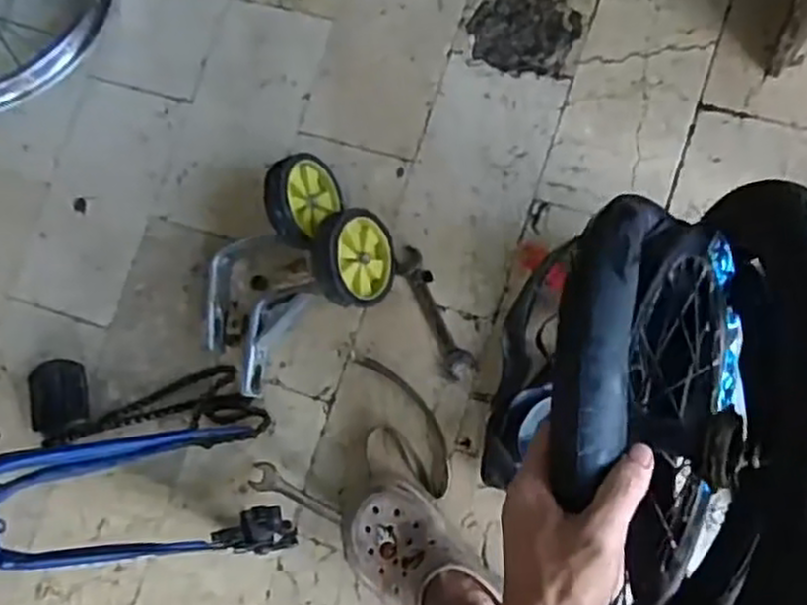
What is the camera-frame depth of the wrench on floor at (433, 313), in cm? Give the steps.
Opposite edges: (400, 248), (465, 378)
Physical size across the view ≈ 16.8 cm
Size in the image = √((465 − 400)² + (378 − 248)²) = 145 px
Focal length ≈ 750 px
Depth = focal length × physical size / size in the image = 750 × 16.8 / 145 = 86.9 cm
